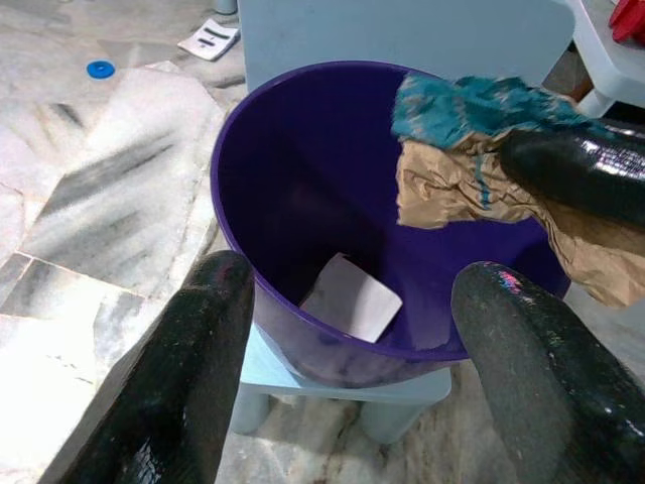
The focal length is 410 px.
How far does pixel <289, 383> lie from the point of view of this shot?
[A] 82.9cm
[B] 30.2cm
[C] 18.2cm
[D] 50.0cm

D

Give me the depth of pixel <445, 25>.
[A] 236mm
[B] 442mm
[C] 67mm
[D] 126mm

B

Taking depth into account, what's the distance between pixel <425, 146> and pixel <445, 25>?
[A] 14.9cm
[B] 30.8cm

B

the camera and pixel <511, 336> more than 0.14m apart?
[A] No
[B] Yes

A

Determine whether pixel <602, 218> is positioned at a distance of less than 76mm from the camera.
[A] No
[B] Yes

A

